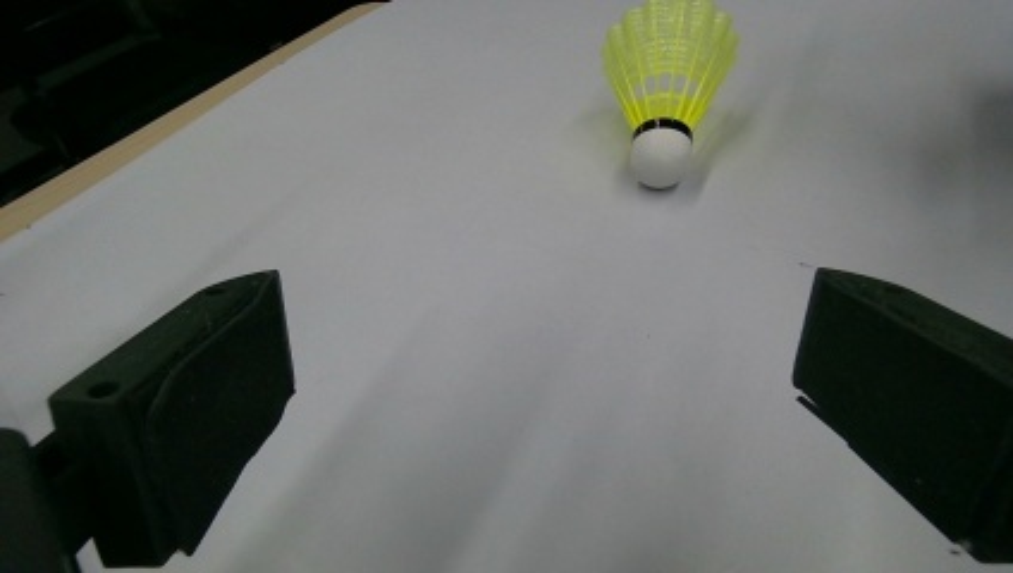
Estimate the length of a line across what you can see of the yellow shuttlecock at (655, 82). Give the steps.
Physical span ≈ 5.8 cm
Opposite edges: (602, 59), (709, 106)
Span in pixels = √((709 - 602)² + (106 - 59)²) = 117 px
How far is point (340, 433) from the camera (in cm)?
17.0
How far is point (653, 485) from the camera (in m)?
0.145
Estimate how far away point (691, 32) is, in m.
0.231
